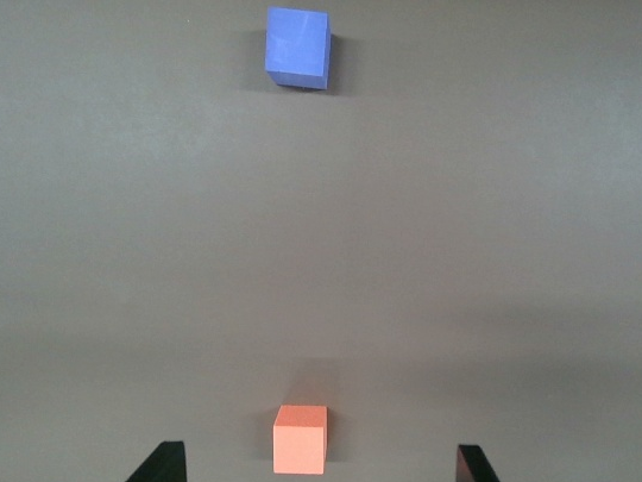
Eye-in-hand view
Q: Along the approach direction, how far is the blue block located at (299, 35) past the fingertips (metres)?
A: 0.329 m.
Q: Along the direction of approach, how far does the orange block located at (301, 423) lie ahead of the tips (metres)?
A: 0.374 m.
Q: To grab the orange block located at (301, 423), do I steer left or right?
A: Left.
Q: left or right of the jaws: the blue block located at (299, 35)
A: Left.
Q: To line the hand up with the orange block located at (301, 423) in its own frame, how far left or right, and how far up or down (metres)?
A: 0.051 m left, 0.147 m down.
